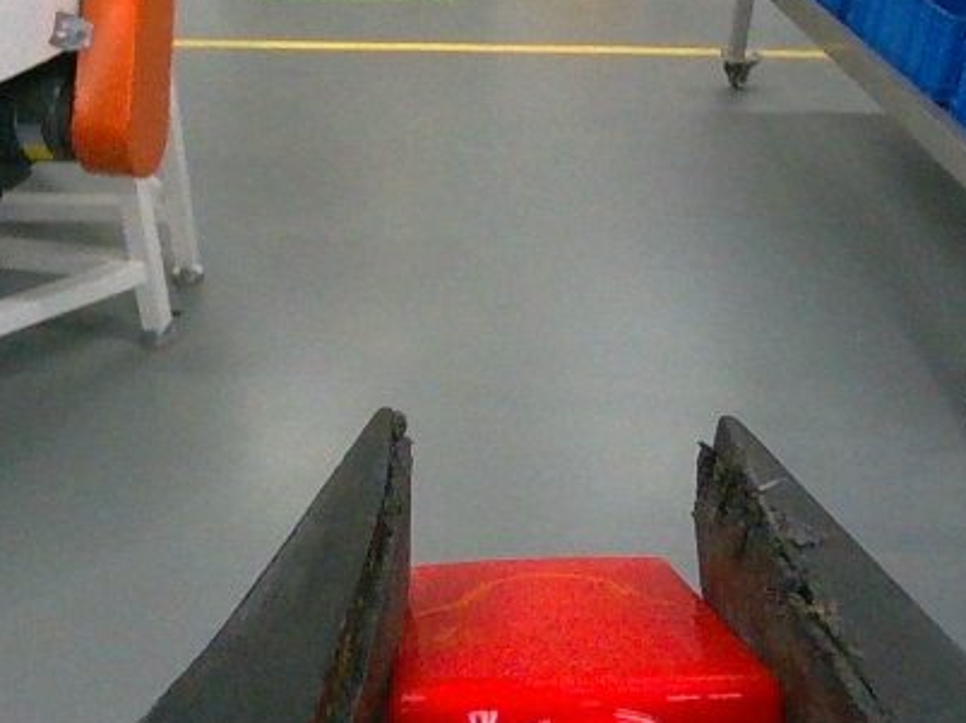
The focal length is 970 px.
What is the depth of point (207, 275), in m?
1.96
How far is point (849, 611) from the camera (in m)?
0.07
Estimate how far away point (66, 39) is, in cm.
132.4
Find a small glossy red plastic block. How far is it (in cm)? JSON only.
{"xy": [587, 673], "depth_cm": 7.8}
